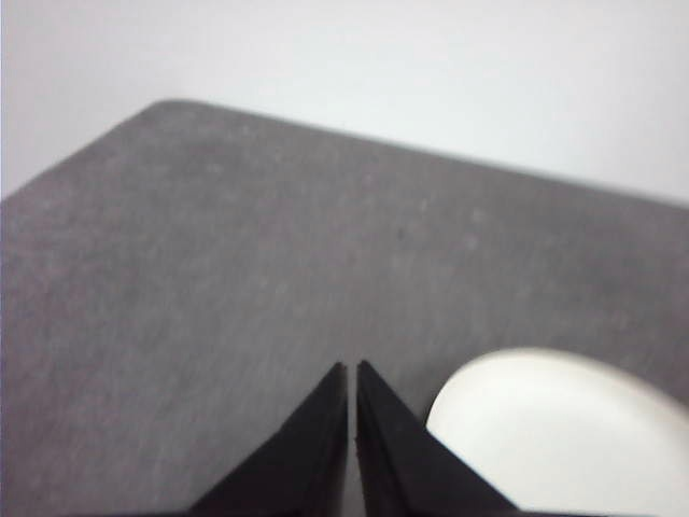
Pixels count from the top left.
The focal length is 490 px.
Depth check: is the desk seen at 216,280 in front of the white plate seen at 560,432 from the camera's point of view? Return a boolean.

False

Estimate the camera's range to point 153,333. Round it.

32 cm.

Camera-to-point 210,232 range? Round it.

44 cm.

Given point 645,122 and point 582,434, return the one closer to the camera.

Point 582,434.

